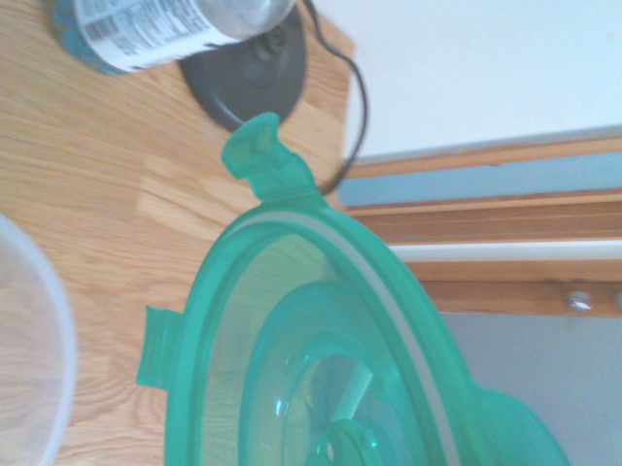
Give me the range from the camera to the point at x=315, y=50. Answer in a sentence.
=> That's 57 cm.
How far apart are the point at x=315, y=50 and the point at x=464, y=60 in real space, point to point? Tell me briefly.
=> Somewhere around 18 cm.
Which is further off, the point at x=453, y=53 or the point at x=127, y=438? Tell me briefly.
=> Farther: the point at x=453, y=53
distance from camera to the point at x=230, y=78? Answer in a sentence.
=> Its depth is about 46 cm.
Which one is more distant from the lens: the point at x=93, y=236 or the point at x=464, y=60? Answer in a sentence.
=> The point at x=464, y=60 is more distant.
Between the point at x=170, y=223 and the point at x=453, y=53, what's the distance? Tell me briefly.
=> approx 39 cm
Where along the depth axis is the point at x=170, y=223, counting from the camera? Tell me briefly.
=> About 43 cm.
